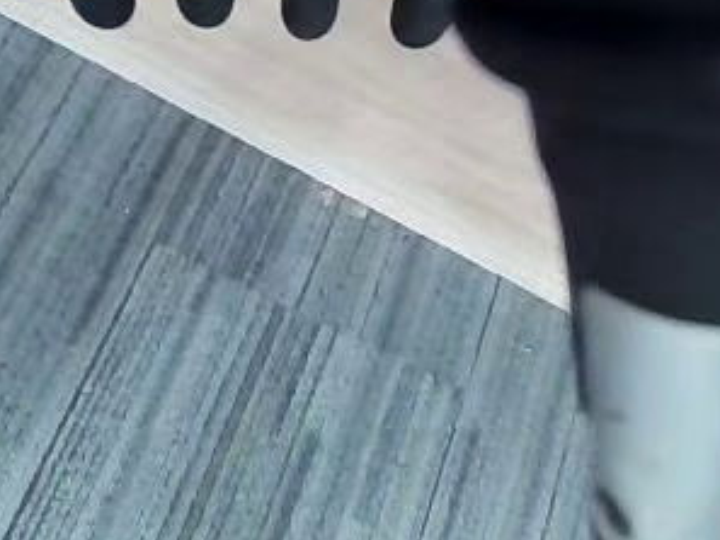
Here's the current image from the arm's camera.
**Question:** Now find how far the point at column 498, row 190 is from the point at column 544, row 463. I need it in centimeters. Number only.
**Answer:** 26.2

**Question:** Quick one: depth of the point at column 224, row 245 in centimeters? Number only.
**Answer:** 61.5

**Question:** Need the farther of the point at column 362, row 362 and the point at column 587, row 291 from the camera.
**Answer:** point at column 362, row 362

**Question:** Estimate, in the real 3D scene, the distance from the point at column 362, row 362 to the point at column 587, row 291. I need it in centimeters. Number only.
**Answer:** 59.6

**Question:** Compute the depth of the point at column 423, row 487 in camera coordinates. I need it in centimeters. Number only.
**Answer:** 67.2

